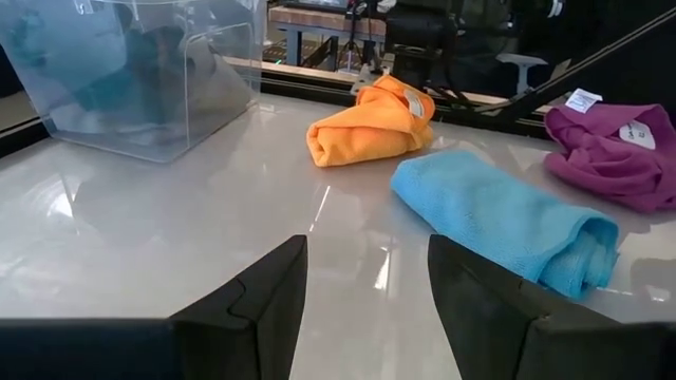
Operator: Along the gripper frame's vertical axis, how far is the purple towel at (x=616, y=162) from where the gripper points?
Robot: 2.8 cm down
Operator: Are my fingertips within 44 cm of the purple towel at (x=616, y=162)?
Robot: Yes
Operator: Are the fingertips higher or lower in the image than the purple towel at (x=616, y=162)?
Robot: Lower
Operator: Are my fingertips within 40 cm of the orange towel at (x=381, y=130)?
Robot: Yes
